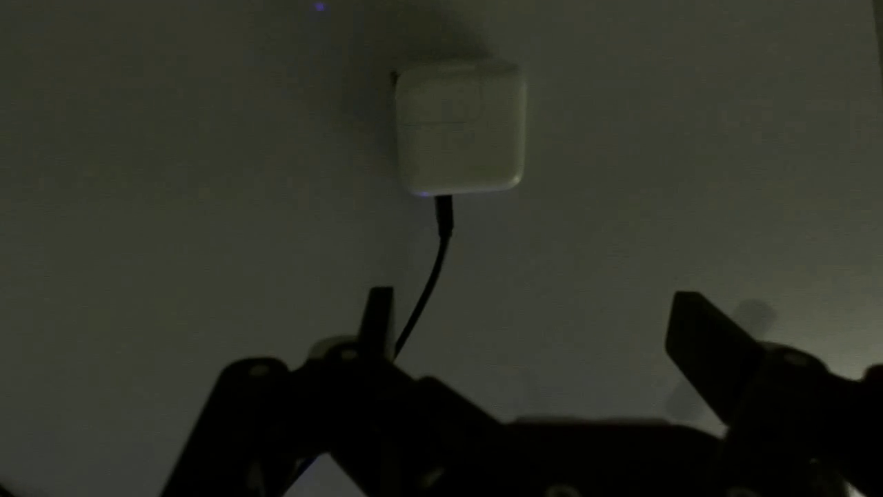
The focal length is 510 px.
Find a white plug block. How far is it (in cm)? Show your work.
Pixel: (461, 99)
Edges: (458, 62), (466, 192)
Span in the image = √((466 − 458)² + (192 − 62)²) = 130 px
Actual span ≈ 4.4 cm
Distance = focal length × actual span ÷ span in the image = 510 × 4.4 ÷ 130 = 17.3 cm
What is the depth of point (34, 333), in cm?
21.9
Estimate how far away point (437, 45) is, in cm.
19.1
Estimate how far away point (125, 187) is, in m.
0.198
